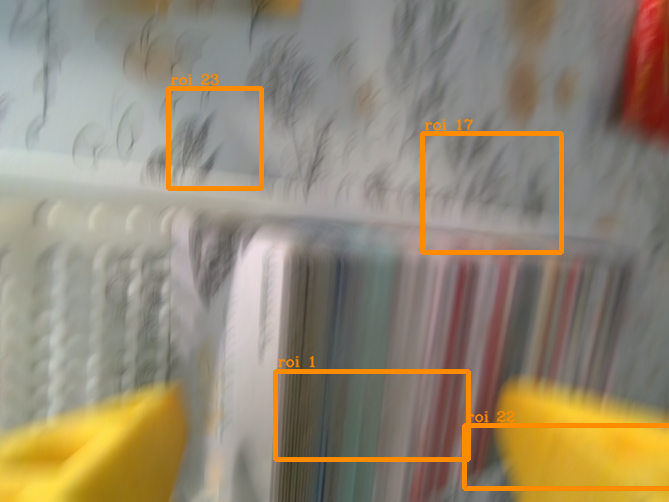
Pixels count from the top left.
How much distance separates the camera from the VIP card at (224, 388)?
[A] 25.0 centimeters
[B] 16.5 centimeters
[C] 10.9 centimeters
C
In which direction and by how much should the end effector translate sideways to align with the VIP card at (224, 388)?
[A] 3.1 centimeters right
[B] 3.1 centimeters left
B
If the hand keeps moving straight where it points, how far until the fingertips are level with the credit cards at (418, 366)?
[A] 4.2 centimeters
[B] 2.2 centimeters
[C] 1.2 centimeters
B
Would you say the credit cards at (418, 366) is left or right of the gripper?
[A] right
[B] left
A
